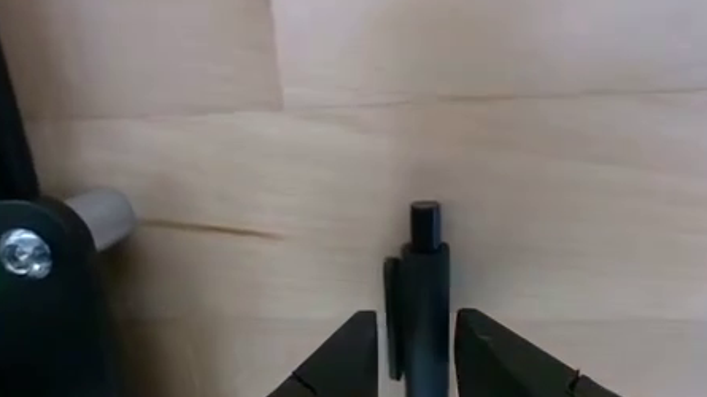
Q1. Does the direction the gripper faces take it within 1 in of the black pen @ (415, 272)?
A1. Yes

